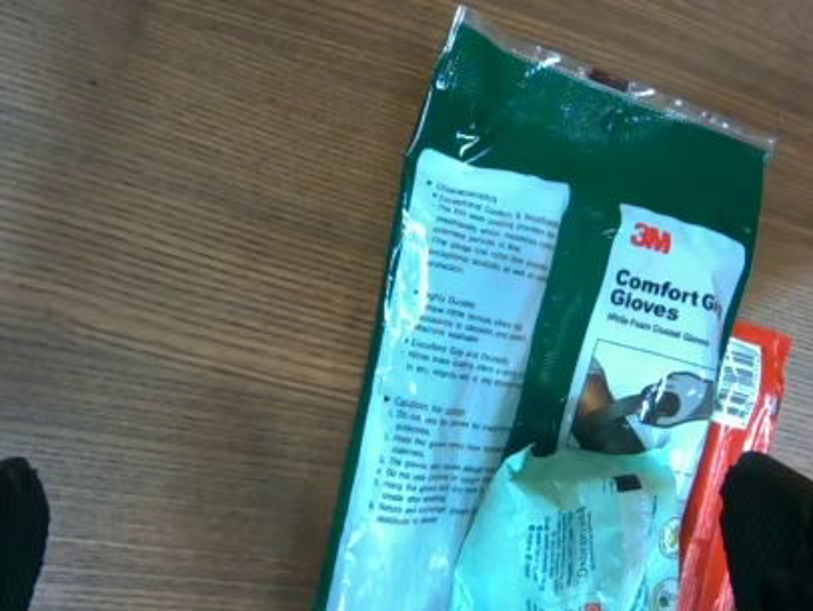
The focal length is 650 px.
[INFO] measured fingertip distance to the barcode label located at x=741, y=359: 19cm
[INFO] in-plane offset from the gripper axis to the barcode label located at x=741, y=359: 13cm to the right, 6cm down
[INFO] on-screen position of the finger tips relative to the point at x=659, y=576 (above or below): above
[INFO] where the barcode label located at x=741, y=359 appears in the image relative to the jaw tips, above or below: above
